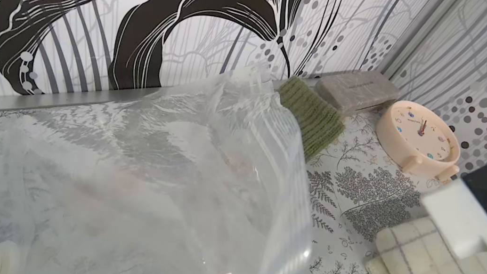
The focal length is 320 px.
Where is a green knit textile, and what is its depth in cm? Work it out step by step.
Location: (318, 118)
Edge pixels: (297, 77), (326, 146)
Size in pixels = √((326 - 297)² + (146 - 77)²) = 75 px
True size ≈ 10.8 cm
Depth = focal length × true size / size in pixels = 320 × 10.8 / 75 = 46.1 cm
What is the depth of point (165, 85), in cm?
48.7
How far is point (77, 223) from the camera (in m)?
0.32
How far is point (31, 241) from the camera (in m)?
0.30
